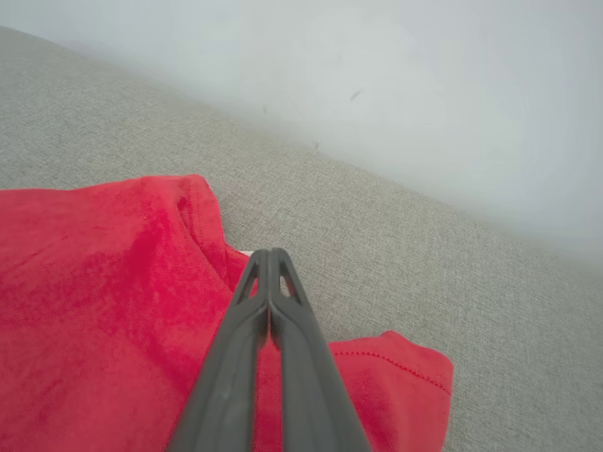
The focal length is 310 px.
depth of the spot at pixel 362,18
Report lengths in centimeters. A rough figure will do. roughly 34 centimeters
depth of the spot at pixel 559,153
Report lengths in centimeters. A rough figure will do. roughly 35 centimeters
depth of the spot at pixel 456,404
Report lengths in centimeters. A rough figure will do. roughly 15 centimeters
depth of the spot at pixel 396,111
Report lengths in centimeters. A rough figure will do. roughly 39 centimeters
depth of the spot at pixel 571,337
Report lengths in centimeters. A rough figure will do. roughly 19 centimeters
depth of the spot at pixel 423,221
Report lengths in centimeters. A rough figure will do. roughly 24 centimeters
